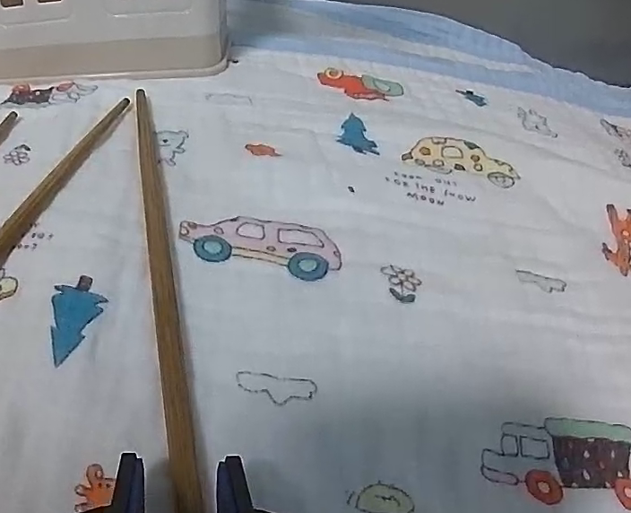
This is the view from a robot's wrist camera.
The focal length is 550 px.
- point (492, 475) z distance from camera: 137 millimeters
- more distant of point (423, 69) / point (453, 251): Point (423, 69)
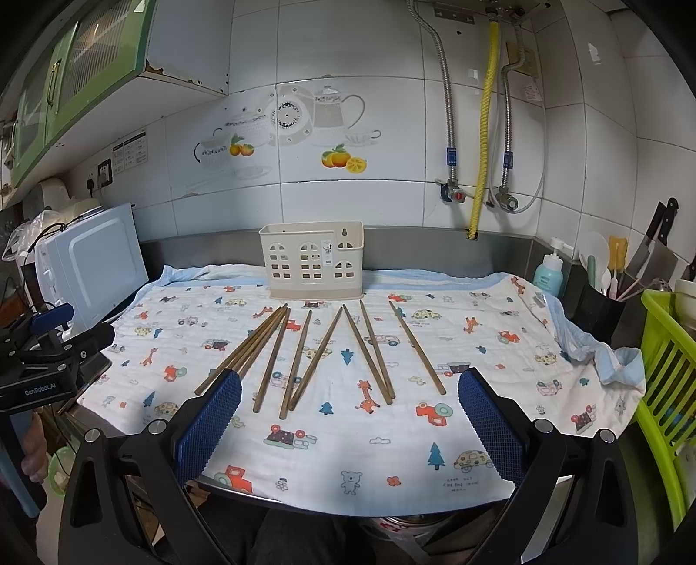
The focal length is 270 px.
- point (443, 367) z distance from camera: 356 millimeters
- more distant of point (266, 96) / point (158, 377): Point (266, 96)
